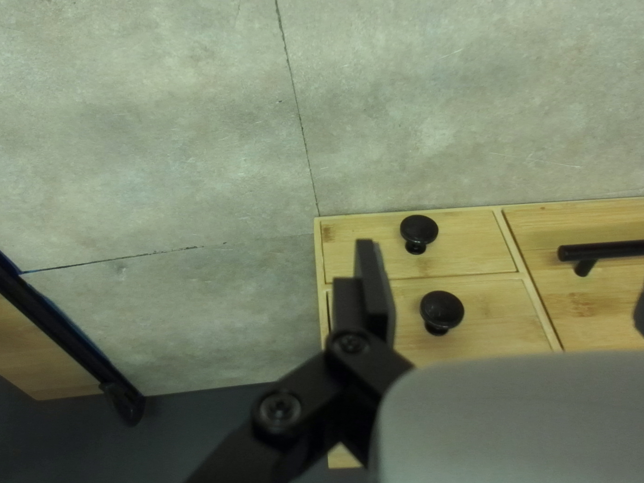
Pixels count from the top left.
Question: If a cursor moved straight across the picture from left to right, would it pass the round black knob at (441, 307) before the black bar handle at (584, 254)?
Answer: yes

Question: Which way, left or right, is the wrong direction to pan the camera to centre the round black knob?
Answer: left

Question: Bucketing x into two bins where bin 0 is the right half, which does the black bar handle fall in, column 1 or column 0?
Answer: column 0

